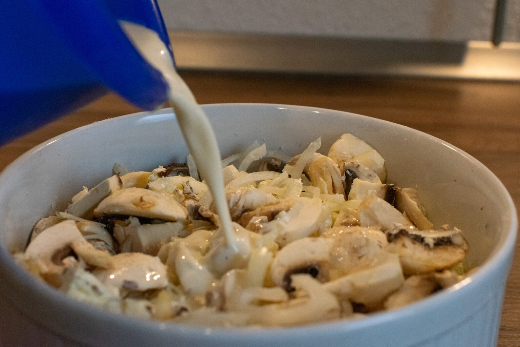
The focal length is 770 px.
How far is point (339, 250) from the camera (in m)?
0.294
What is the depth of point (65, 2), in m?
0.267
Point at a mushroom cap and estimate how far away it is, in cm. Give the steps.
Pixel: (142, 204)
Edges: (100, 202), (185, 208)
Span in pixels = sqrt((185 - 100)^2 + (208 - 202)^2) = 85 px
Physical span ≈ 3.5 cm
Distance = focal length * physical span / span in pixels = 770 * 3.5 / 85 = 31.7 cm
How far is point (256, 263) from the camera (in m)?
0.279
